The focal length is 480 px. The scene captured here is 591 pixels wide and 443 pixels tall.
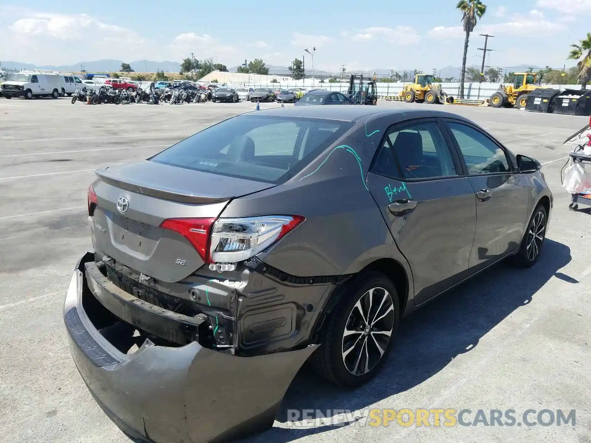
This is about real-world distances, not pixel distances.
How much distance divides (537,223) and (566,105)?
3466 cm

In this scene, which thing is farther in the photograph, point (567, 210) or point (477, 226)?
point (567, 210)

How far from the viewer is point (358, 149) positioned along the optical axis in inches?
121

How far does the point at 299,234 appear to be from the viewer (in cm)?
248

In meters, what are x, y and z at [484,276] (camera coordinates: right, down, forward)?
(1.99, 0.58, 5.10)

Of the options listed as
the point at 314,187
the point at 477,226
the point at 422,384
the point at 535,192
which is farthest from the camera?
the point at 535,192

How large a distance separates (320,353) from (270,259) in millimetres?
773

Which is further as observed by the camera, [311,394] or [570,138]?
[570,138]

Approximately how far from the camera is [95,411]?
2867 millimetres

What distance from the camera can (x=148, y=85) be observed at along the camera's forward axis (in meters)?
58.0

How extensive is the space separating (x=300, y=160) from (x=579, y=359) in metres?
2.54

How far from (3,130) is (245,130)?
17255 mm

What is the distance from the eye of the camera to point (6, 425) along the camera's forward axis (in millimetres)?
2732

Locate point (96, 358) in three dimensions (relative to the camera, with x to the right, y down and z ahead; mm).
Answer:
(-1020, 702, 2473)

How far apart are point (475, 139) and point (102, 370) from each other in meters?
3.52

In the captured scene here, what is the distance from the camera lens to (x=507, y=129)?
2244 centimetres

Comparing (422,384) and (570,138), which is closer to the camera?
(422,384)

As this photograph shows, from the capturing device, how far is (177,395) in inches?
86.2

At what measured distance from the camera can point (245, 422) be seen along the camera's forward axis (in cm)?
241

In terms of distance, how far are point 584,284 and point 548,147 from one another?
44.3ft

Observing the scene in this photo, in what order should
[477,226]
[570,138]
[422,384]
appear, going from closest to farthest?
[422,384] → [477,226] → [570,138]

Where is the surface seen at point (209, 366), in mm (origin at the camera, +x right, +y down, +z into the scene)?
(-394, 664, 2207)

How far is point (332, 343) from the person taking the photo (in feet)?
9.07
